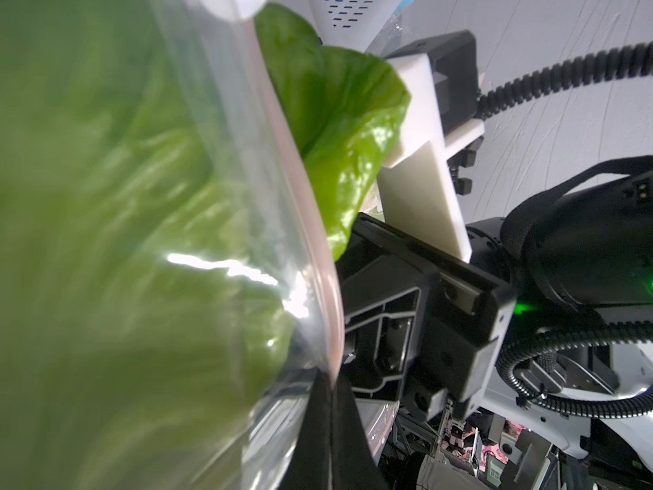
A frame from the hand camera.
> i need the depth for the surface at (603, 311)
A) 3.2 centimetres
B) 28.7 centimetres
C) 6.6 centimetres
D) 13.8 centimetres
D
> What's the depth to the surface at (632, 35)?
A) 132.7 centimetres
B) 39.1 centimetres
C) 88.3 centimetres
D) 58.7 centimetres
B
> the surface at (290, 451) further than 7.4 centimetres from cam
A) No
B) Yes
B
